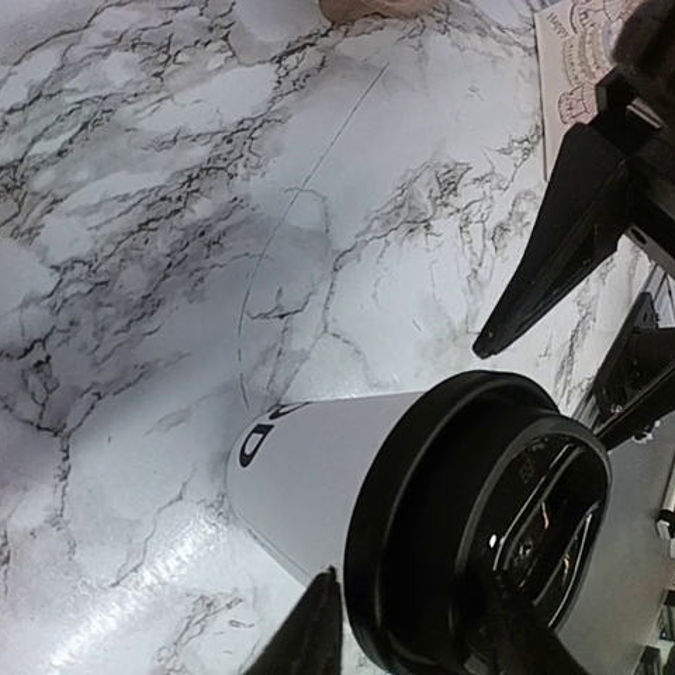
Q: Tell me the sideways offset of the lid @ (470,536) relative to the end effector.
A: 11 millimeters right
